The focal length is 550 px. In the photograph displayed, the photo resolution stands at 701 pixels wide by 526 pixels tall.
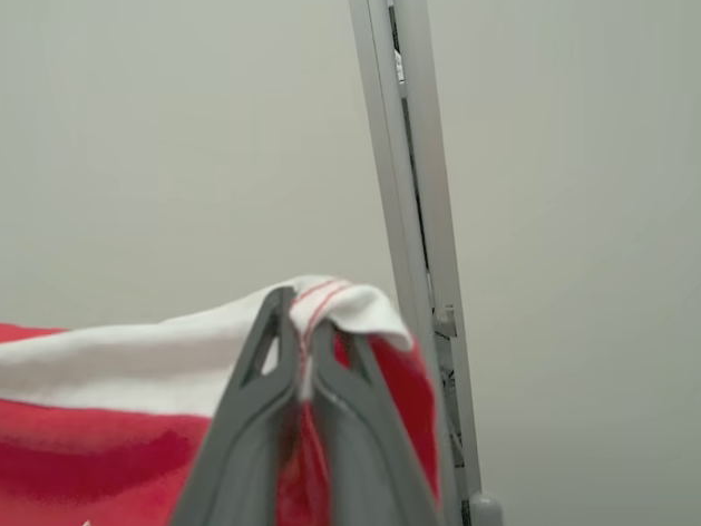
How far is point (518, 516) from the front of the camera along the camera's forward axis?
70.0cm

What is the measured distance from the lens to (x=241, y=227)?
24.82 inches

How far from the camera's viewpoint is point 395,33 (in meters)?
0.517

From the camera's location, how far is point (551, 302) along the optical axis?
589 millimetres

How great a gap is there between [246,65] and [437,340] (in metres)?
0.365

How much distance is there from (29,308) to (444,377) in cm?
57.3

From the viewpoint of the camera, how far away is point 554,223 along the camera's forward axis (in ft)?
1.828

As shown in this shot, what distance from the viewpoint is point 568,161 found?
531mm

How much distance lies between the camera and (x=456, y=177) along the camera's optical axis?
1.849 ft

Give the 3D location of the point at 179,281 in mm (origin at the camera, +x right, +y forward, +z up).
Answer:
(-213, 678, -24)

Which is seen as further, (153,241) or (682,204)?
(153,241)

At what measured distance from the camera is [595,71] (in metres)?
0.493

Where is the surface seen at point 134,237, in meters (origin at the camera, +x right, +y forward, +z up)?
(-0.269, 0.668, 0.030)

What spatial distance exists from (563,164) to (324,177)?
23.3cm

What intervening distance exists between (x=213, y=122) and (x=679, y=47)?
1.453 feet

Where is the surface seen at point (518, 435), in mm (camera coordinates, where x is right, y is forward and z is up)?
(186, 659, -191)

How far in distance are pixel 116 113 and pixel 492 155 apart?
1.366 feet

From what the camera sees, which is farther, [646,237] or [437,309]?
[437,309]

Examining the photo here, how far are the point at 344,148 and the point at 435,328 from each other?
224 mm

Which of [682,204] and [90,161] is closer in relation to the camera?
[682,204]

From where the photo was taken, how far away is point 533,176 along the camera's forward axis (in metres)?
0.544
